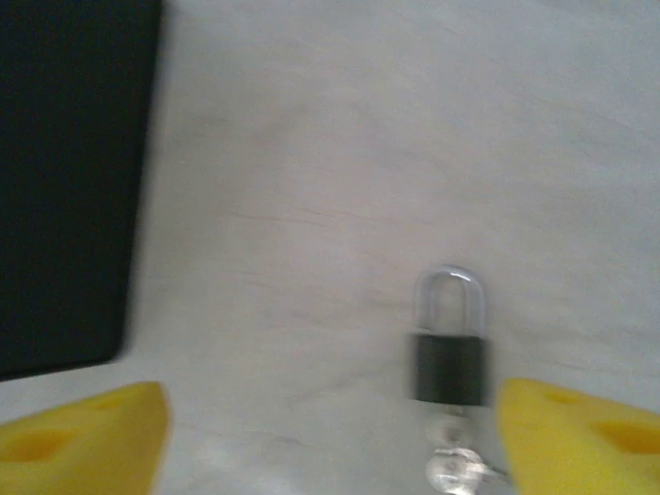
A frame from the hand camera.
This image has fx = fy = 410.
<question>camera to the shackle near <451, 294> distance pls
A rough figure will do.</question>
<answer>approximately 19 cm</answer>
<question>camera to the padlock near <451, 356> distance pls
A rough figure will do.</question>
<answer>approximately 17 cm</answer>
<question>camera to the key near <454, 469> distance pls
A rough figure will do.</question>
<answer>approximately 18 cm</answer>
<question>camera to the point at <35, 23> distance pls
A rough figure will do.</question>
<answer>approximately 19 cm</answer>
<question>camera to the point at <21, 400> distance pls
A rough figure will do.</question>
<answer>approximately 27 cm</answer>
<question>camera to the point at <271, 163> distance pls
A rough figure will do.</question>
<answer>approximately 23 cm</answer>
